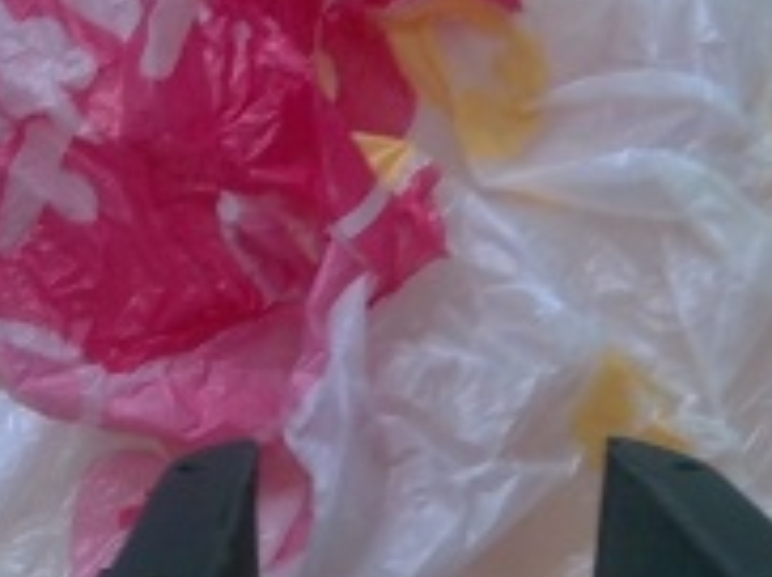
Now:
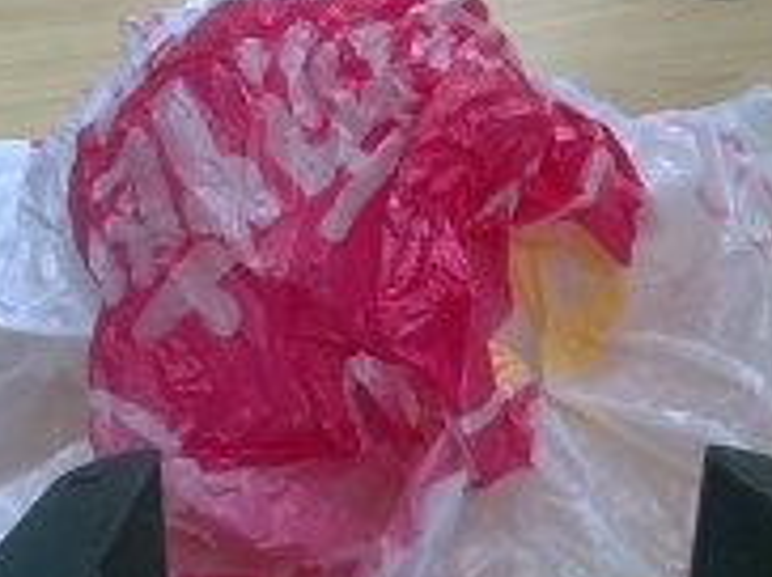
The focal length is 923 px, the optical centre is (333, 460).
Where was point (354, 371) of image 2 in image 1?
moved
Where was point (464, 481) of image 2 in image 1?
moved
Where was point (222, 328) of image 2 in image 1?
moved
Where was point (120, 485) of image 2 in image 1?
on the gripper
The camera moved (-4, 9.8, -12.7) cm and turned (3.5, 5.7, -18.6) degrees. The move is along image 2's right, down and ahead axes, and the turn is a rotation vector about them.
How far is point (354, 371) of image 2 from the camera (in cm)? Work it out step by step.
Same point in image 1: it moved, so can't triangulate
Estimated depth ≈ 14.0 cm
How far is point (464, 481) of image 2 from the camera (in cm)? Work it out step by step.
Same point in image 1: it moved, so can't triangulate
Estimated depth ≈ 13.5 cm
